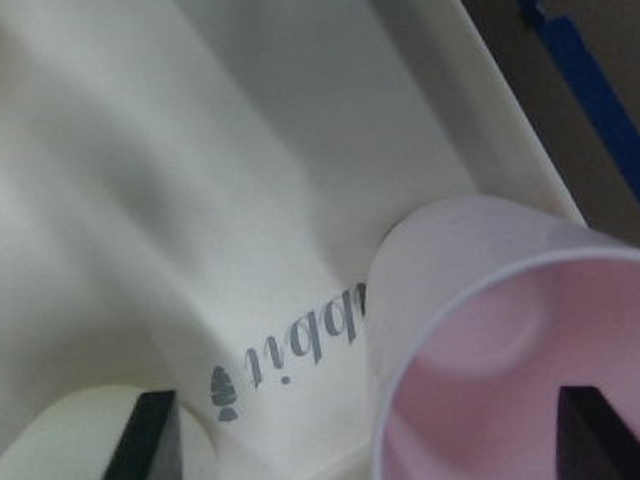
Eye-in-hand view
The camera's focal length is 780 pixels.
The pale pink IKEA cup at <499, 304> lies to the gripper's right.
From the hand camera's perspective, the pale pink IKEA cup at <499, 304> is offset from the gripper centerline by 0.003 m up.
